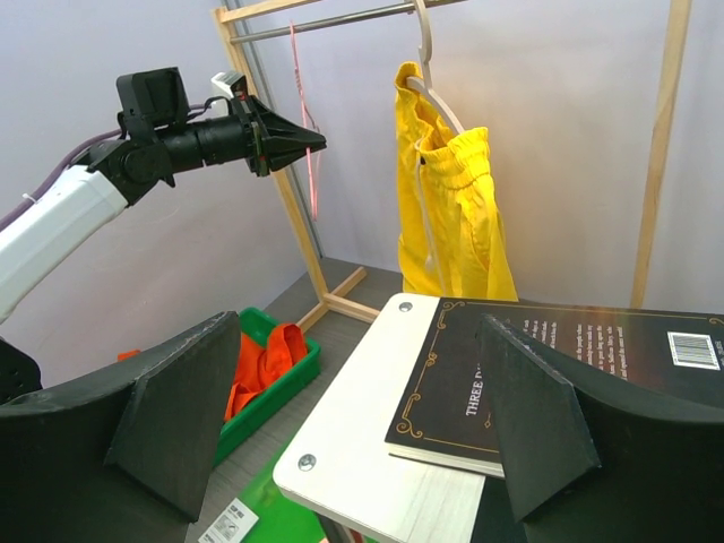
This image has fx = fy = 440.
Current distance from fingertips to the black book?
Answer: Approximately 23.7 cm.
